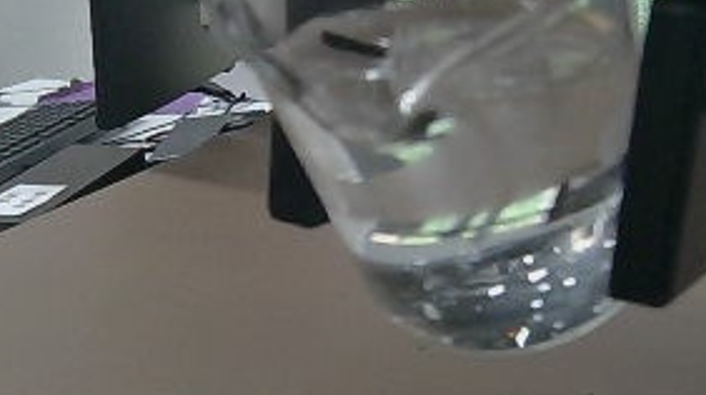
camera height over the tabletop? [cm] 26.7
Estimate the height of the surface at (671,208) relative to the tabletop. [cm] 21.9
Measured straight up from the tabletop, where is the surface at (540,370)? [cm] 0.0
